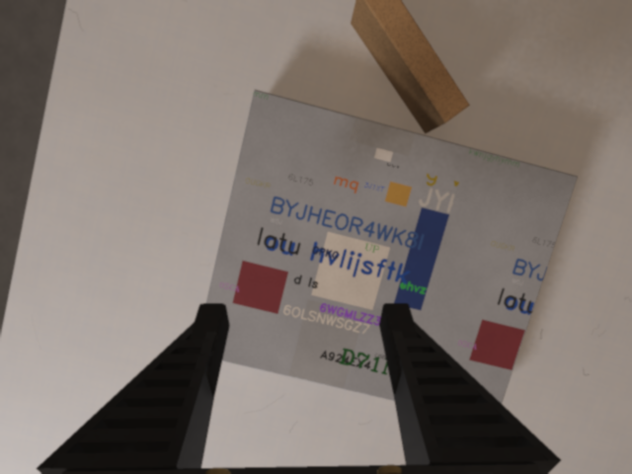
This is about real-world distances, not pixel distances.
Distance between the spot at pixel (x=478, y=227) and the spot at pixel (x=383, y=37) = 10.6 centimeters
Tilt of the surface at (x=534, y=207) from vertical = 90 degrees
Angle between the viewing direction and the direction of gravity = 7 degrees
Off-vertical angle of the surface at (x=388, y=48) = 0 degrees
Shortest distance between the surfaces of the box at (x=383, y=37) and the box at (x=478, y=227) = 0.7 centimeters
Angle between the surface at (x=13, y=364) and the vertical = 90 degrees
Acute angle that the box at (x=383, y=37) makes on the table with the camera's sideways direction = 54 degrees
